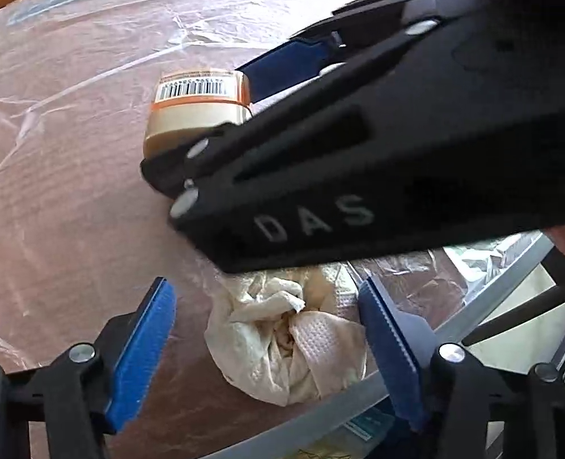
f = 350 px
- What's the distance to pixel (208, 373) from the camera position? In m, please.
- Pixel (208, 373) sits about 0.11 m away.
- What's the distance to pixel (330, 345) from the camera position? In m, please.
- Pixel (330, 345) sits about 0.10 m away.
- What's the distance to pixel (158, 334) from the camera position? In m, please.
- Pixel (158, 334) sits about 0.10 m away.
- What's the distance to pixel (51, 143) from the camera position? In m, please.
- Pixel (51, 143) sits about 0.15 m away.
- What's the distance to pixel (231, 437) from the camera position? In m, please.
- Pixel (231, 437) sits about 0.10 m away.
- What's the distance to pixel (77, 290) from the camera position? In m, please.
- Pixel (77, 290) sits about 0.12 m away.
